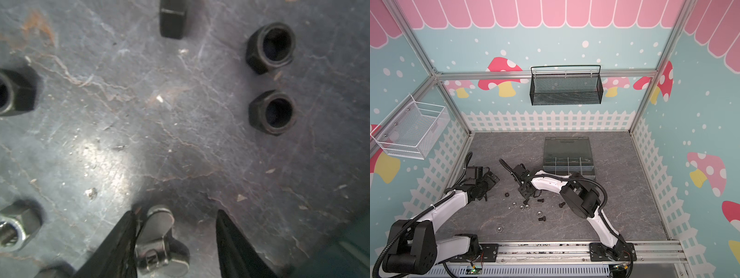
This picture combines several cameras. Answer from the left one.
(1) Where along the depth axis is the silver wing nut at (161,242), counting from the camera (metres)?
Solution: Roughly 0.093 metres.
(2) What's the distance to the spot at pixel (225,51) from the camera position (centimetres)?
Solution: Roughly 8.8 centimetres.
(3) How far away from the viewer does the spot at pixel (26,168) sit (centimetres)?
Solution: Roughly 8.8 centimetres.
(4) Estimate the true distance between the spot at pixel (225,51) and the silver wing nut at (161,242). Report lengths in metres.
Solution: Roughly 0.110 metres.
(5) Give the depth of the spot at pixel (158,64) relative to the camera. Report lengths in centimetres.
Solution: Roughly 8.6 centimetres.
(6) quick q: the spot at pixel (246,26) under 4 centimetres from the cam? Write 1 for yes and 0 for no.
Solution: 0
